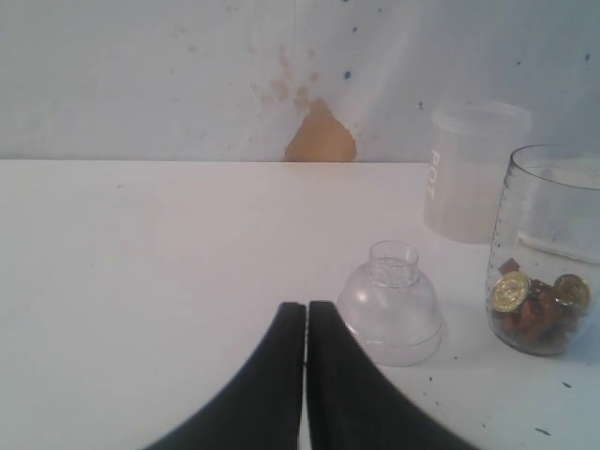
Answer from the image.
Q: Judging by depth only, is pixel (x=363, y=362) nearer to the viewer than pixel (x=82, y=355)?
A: yes
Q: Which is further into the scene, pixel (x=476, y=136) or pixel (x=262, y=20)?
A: pixel (x=262, y=20)
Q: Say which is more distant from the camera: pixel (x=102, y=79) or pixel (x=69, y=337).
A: pixel (x=102, y=79)
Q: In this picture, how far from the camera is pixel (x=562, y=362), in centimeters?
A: about 37.4 centimetres
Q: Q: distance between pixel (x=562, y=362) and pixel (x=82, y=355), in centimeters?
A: about 38.5 centimetres
